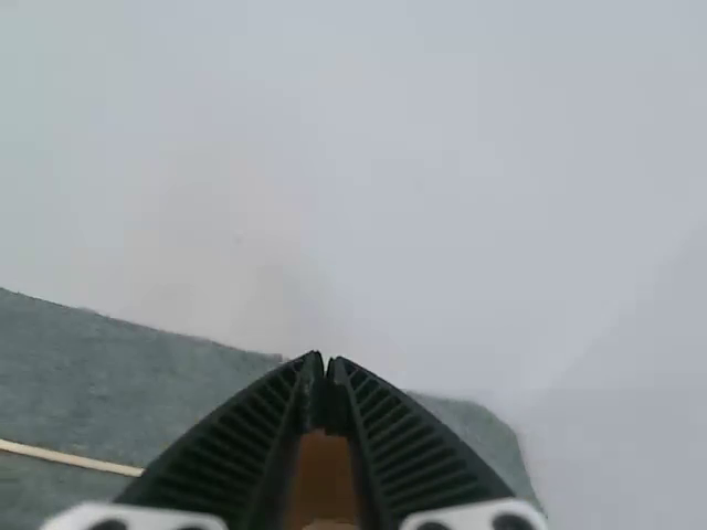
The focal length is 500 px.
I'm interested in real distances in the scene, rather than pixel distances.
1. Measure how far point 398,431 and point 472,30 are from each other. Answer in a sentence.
In the real scene, point 398,431 and point 472,30 are separated by 0.361 meters, point to point.
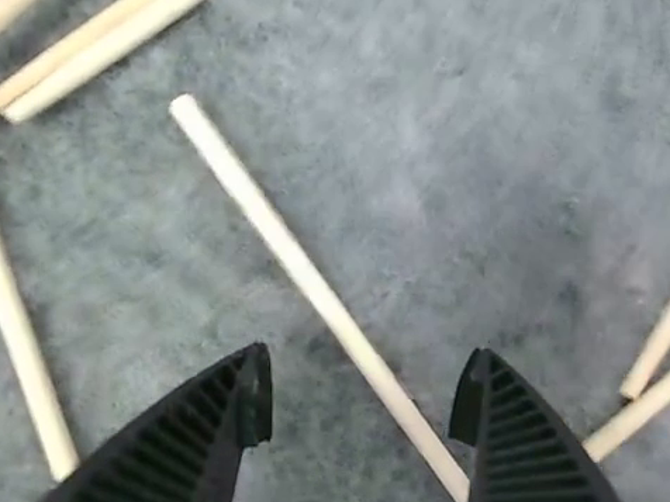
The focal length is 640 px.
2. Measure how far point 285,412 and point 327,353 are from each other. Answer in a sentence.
In the real scene, point 285,412 and point 327,353 are separated by 0.018 meters, point to point.
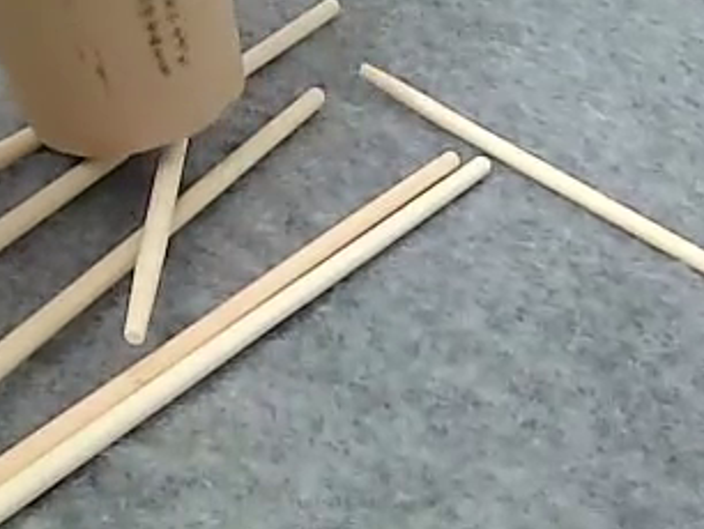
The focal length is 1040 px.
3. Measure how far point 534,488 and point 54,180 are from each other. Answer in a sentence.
In the real scene, point 534,488 and point 54,180 are separated by 0.137 meters, point to point.
